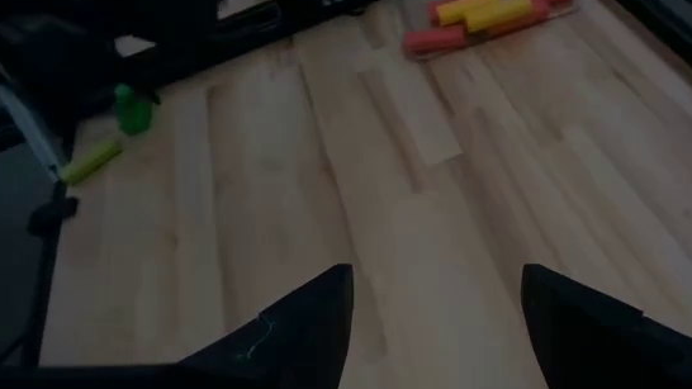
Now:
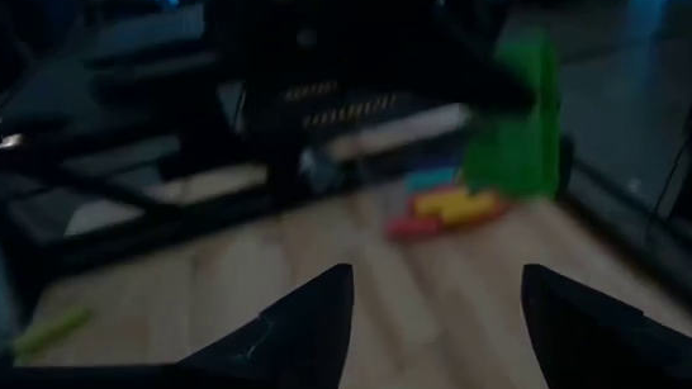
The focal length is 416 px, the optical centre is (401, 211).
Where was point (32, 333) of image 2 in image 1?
[73, 166]
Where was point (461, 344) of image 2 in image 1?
[482, 162]
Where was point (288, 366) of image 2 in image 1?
on the gripper
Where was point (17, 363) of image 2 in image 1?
[68, 193]
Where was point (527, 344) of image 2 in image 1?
[554, 161]
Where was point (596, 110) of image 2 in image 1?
out of view
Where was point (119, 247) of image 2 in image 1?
[136, 82]
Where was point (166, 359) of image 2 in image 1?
[193, 185]
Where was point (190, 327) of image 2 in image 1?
[212, 156]
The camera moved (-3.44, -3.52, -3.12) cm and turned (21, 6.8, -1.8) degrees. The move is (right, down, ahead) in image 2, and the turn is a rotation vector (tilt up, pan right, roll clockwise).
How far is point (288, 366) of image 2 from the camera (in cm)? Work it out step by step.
In image 1: it moves with the camera, so can't triangulate
Depth by eye: about 6.2 cm
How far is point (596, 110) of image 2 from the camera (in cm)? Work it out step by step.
In image 1: out of view, so can't triangulate
Depth by eye: about 257.8 cm
